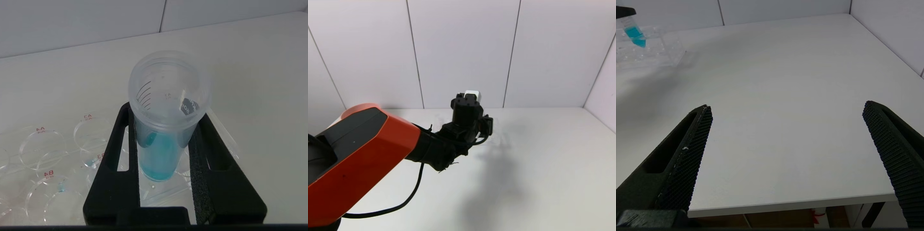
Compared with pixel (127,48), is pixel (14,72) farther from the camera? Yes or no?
no
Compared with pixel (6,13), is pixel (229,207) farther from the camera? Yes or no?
no
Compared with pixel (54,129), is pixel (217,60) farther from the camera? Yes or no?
yes
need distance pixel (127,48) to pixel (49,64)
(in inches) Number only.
4.8
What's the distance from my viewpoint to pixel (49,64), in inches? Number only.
11.3
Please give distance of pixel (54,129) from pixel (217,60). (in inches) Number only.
10.8
